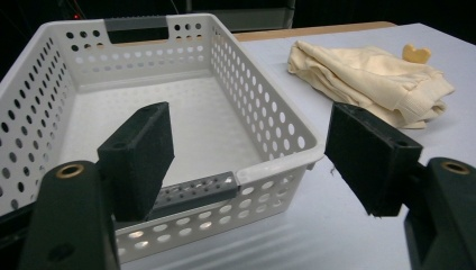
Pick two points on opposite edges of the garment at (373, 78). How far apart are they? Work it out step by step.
Actual size ≈ 21.9 cm
Endpoints: (294, 43), (444, 110)
Apparent size = √((444 - 294)² + (110 - 43)²) = 164 px
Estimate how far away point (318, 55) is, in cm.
34.5
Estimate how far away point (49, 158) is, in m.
0.219
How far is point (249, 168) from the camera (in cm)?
13.7
